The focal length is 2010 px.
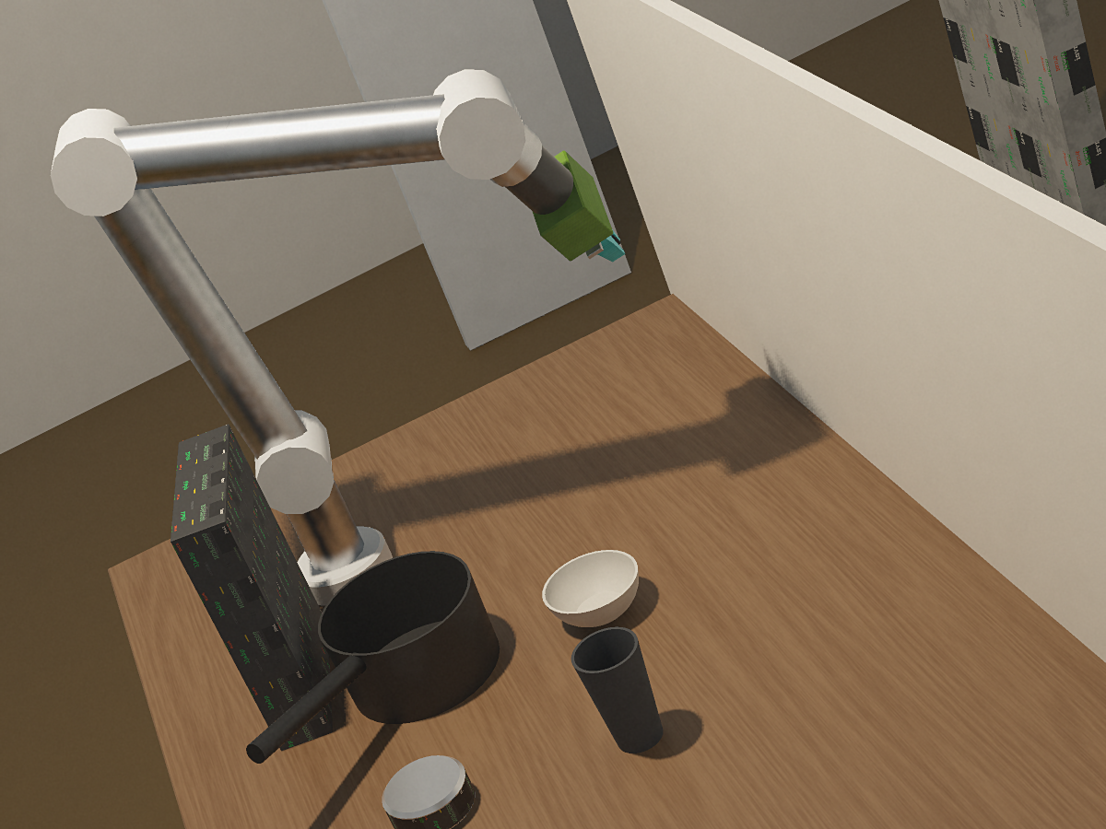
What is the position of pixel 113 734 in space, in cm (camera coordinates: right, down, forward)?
(-74.7, 54.5, 342.5)

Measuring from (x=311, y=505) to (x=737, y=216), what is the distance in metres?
0.572

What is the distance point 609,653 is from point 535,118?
2.293 m

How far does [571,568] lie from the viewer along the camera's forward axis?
7.030 feet

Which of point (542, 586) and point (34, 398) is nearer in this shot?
point (542, 586)

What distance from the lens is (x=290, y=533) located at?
248.1cm

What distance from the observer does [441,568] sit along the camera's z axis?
215.4 cm

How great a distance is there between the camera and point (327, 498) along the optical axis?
2.267 meters

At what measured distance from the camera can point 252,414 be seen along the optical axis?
7.212 feet

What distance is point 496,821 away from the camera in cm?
188.9

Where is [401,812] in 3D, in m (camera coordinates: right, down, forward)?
(-0.142, 0.374, 1.890)

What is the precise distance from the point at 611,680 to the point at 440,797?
20.1 centimetres

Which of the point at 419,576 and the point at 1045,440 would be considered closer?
the point at 1045,440

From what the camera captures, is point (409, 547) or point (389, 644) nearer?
point (389, 644)

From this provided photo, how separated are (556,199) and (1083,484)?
676 millimetres

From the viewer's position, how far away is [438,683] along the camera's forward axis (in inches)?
80.51

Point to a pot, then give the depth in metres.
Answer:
[391, 621], 2.189 metres

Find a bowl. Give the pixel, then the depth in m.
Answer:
[593,588], 2.143 m

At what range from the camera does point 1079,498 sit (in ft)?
5.477
